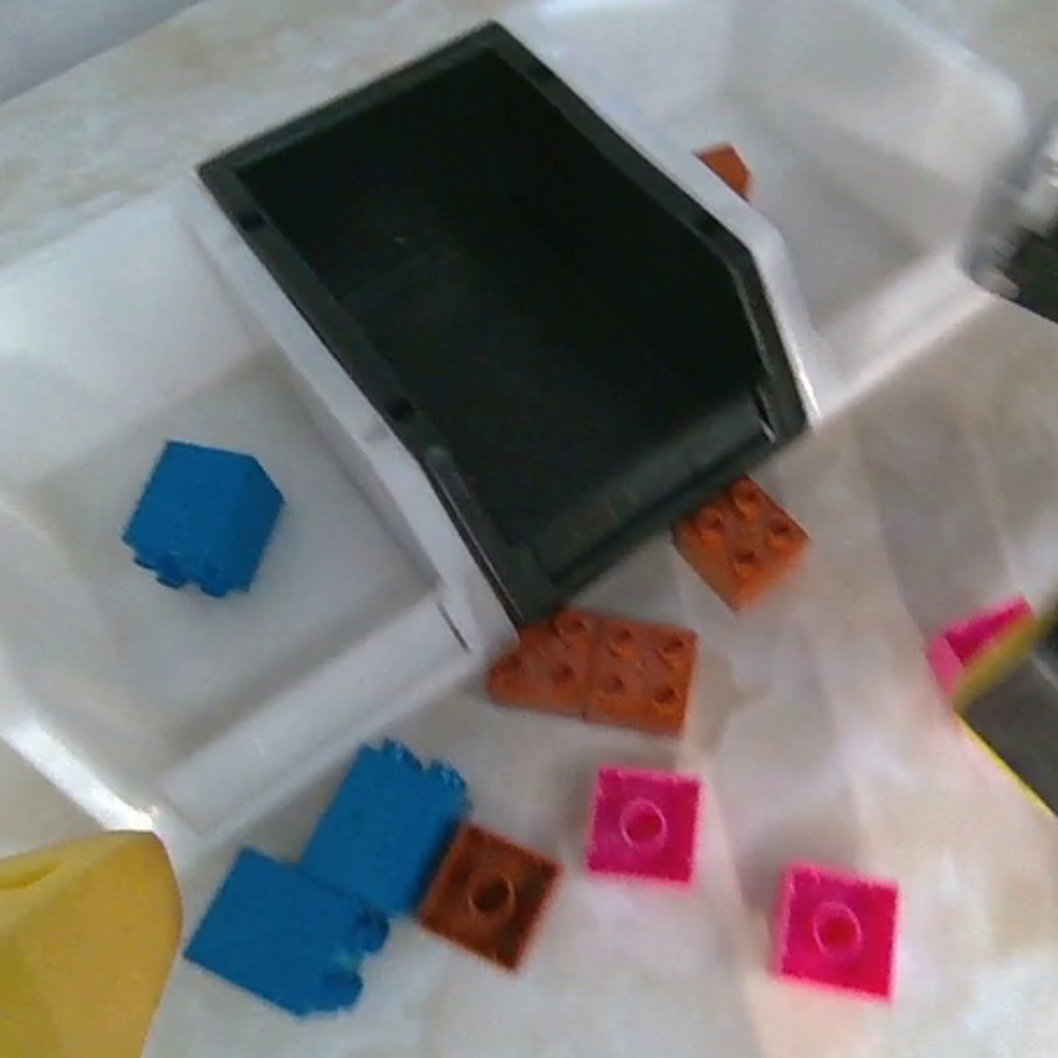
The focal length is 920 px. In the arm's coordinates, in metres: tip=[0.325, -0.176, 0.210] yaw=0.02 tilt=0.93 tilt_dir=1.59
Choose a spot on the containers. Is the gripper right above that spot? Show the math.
Containers: pixel (758, 336)
Going straight down, the gripper lands at: (622, 976)
Gap right in the picture ≈ 0.042 m
Gap up in the picture ≈ 0.182 m
Picture right, in the arm's axes = (cos(yaw), sin(yaw)) = (cos(0.02), sin(0.02)) = (1.000, 0.020)
Picture up, in the arm's axes = (-sin(yaw), cos(yaw)) = (-0.020, 1.000)
Move = gap right · picture right + gap up · picture up = 0.042 · (1.000, 0.020) + 0.182 · (-0.020, 1.000) = (0.038, 0.183) m
Target = tip + move = (0.325, -0.176) + (0.038, 0.183) = (0.363, 0.007) m
Distance to move = √(0.038² + 0.183²) = 0.187 m
Lined up (within 0.02 m)? 0.187 ≥ 0.02, so no
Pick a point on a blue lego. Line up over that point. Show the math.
Blue lego: pixel (201, 518)
Going straight down, the gripper lands at: (622, 976)
Gap right in the picture ≈ -0.136 m
Gap up in the picture ≈ 0.132 m
Picture right, in the arm's axes = (cos(yaw), sin(yaw)) = (cos(0.02), sin(0.02)) = (1.000, 0.020)
Picture up, in the arm's axes = (-sin(yaw), cos(yaw)) = (-0.020, 1.000)
Move = gap right · picture right + gap up · picture up = -0.136 · (1.000, 0.020) + 0.132 · (-0.020, 1.000) = (-0.139, 0.129) m
Target = tip + move = (0.325, -0.176) + (-0.139, 0.129) = (0.186, -0.047) m
Distance to move = √((-0.139)² + 0.129²) = 0.190 m
Lined up already (within 0.02 m)? 0.190 ≥ 0.02, so no
